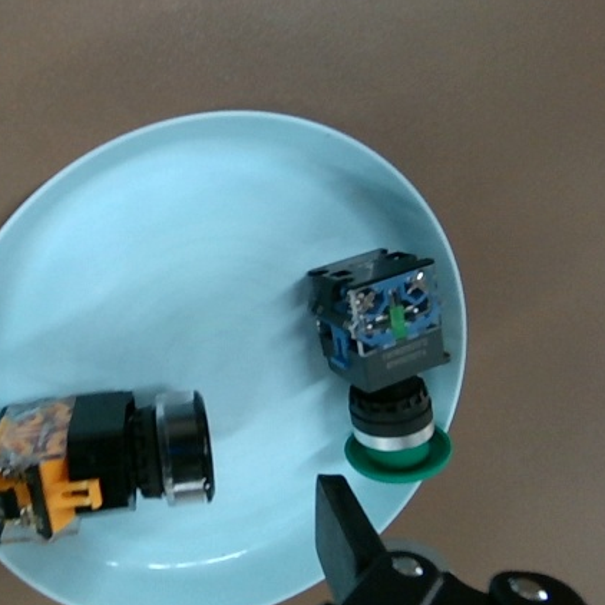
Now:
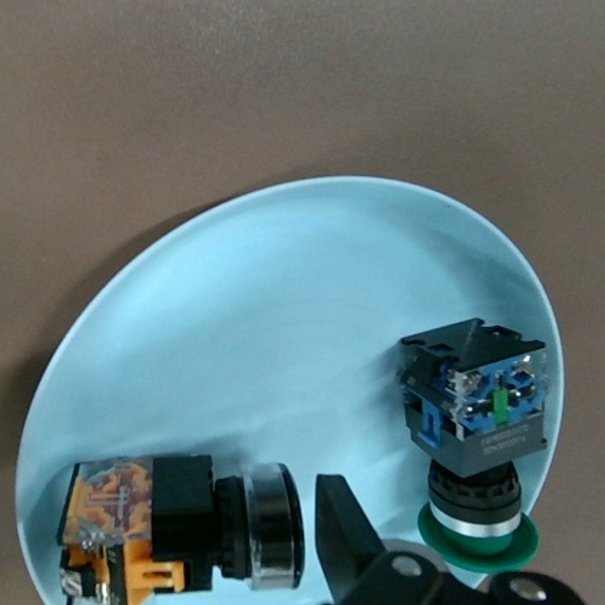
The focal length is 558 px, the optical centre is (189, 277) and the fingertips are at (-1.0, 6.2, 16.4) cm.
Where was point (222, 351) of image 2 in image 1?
[134, 292]
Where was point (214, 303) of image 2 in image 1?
[119, 245]
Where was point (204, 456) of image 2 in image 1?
[125, 392]
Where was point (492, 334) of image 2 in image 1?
[391, 259]
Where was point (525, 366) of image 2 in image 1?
[418, 283]
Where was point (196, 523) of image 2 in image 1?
[109, 444]
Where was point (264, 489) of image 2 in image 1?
[174, 412]
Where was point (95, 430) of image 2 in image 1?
[20, 374]
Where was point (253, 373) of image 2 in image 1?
[166, 311]
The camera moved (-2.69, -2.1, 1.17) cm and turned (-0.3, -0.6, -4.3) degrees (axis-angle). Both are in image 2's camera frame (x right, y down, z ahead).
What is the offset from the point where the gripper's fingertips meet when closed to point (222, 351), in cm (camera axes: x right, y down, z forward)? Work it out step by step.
In image 1: (134, 292)
Lens distortion: small
Corrected for the turn = (134, 292) rotated by (0.3, 0.6, 4.3) degrees = (139, 285)
Parallax in x = 139 - 222 = -83 px
Pixels from centre = 139 - 189 = -50 px
Depth = (focal length × move right - pixels from centre × move ahead) / parallax = (558 × (-2.69) - (-50) × 1.17) / (-83) = (-1501.02 - (-58.5)) / (-83) = -1442.52 / (-83) = 17.4 cm
Right of the camera = (x - centre x) × depth / focal length = (222 - 189) × 17.4 / 558 = 1.0 cm
Down from the camera = (y - centre y) × depth / focal length = (351 - 277) × 17.4 / 558 = 2.3 cm
Offset = (right, down, depth) - fingertips = (1.0, 2.3, 17.4) - (-1.0, 6.2, 16.4) = (2.0, -3.9, 1.0) cm
Between the fingers? no
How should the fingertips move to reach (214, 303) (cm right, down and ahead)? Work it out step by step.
In image 1: (119, 245)
Lens distortion: small
Corrected for the turn = (119, 245) rotated by (0.3, 0.6, 4.3) degrees = (128, 237)
Parallax in x = 128 - 214 = -86 px
Pixels from centre = 128 - 189 = -61 px
Depth = (focal length × move right - pixels from centre × move ahead) / parallax = (558 × (-2.69) - (-61) × 1.17) / (-86) = (-1501.02 - (-71.37)) / (-86) = -1429.65 / (-86) = 16.6 cm
Right of the camera = (x - centre x) × depth / focal length = (214 - 189) × 16.6 / 558 = 0.7 cm
Down from the camera = (y - centre y) × depth / focal length = (303 - 277) × 16.6 / 558 = 0.8 cm
Offset = (right, down, depth) - fingertips = (0.7, 0.8, 16.6) - (-1.0, 6.2, 16.4) = (1.7, -5.4, 0.2) cm
Between the fingers? no
